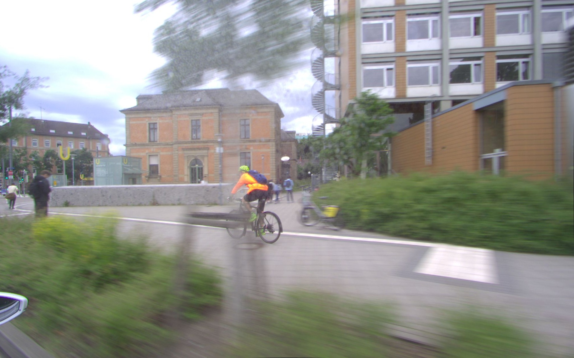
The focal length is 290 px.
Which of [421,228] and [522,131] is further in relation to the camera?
[522,131]

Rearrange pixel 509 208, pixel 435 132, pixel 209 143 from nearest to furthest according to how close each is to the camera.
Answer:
pixel 509 208, pixel 435 132, pixel 209 143

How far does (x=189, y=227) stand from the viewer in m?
9.32

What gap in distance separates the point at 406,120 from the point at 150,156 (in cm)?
3150

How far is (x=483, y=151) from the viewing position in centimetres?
1431

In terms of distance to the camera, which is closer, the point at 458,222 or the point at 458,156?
the point at 458,222

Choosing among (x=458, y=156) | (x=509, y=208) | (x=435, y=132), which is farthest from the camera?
(x=435, y=132)

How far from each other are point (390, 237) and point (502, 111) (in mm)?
11854

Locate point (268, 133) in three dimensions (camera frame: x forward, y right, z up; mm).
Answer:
(36922, -2328, 6135)

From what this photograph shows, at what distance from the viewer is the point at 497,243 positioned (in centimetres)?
560

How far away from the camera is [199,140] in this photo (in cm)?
3705

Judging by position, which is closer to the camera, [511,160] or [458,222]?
[458,222]

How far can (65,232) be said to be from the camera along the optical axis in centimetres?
382

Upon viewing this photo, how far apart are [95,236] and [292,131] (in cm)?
6619

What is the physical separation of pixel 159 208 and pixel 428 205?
47.4 ft

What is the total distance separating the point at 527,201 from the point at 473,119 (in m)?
10.2

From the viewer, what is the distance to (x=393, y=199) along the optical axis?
313 inches

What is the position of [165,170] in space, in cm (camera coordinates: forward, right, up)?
(3839, -1596, 178)

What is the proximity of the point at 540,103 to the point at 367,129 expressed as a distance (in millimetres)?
6747

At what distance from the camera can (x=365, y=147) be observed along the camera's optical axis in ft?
40.8

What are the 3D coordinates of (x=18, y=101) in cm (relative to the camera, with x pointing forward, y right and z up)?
(920, -842, 249)

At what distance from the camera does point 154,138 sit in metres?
38.8

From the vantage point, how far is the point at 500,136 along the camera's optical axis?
14.3 meters
